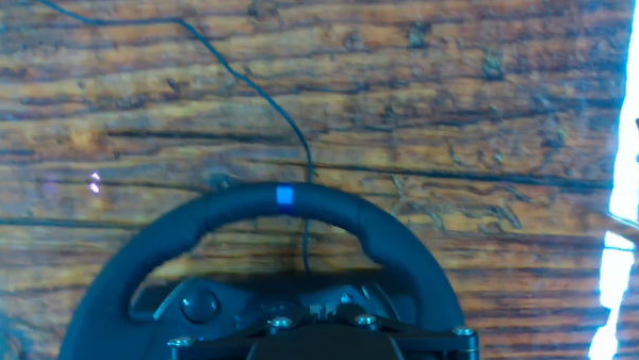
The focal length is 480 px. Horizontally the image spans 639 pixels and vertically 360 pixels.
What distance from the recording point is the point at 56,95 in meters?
0.46

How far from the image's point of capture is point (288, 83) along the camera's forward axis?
18.35 inches

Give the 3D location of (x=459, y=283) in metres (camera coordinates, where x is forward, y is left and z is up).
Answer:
(0.488, -0.143, -0.106)

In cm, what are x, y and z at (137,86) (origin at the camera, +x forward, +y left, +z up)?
(46.4, 17.3, 8.8)

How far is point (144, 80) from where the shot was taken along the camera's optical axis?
463mm

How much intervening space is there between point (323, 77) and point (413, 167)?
124mm

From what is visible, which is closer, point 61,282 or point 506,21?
point 506,21

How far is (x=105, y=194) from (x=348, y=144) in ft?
0.80

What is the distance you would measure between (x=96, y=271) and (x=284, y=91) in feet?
0.86

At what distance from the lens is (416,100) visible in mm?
461

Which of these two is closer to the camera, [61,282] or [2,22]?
[2,22]

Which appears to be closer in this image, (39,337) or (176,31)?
(176,31)

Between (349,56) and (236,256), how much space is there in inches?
8.76

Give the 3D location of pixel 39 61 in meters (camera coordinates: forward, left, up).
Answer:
(0.457, 0.261, 0.111)

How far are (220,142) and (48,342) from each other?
0.28 m

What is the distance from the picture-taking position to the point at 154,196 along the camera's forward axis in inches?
18.96

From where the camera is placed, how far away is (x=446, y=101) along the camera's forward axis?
18.14 inches

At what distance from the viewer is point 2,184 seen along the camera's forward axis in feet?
1.56

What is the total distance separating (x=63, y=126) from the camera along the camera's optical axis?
468 mm

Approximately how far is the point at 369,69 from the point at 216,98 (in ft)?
0.49

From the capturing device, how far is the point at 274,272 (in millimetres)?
477
